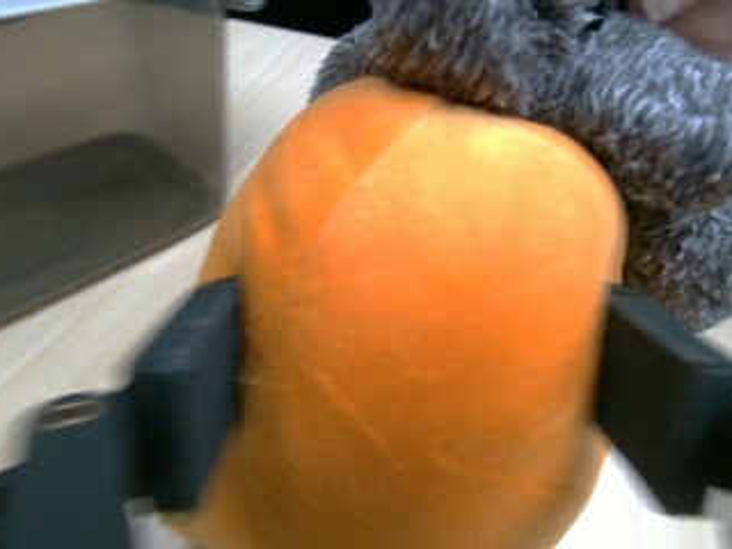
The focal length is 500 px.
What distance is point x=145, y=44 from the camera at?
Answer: 18.0 centimeters or so.
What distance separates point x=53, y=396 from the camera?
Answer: I'd say 18.8 centimeters.
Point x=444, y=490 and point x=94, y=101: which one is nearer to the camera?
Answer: Point x=444, y=490 is closer to the camera.
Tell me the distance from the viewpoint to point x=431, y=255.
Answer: Maybe 7.5 centimeters.
